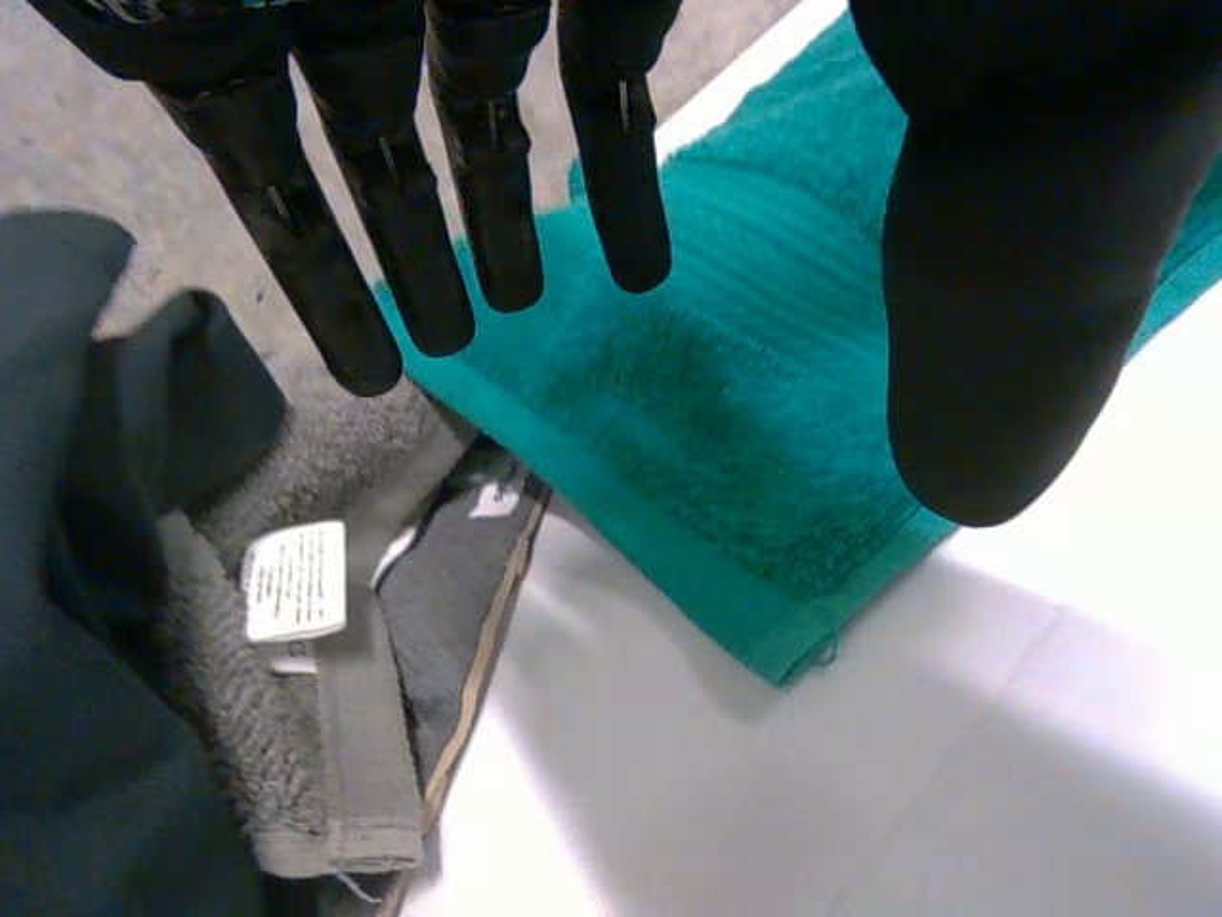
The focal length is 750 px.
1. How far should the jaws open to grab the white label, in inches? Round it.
approximately 1in
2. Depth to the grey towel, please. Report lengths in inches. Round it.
approximately 7in
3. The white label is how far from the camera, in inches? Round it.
approximately 8in
